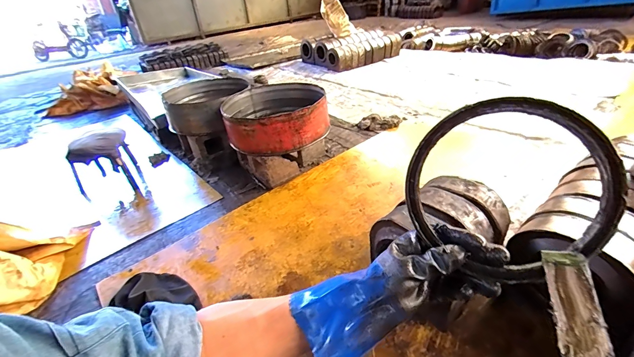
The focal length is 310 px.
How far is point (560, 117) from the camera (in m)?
0.326
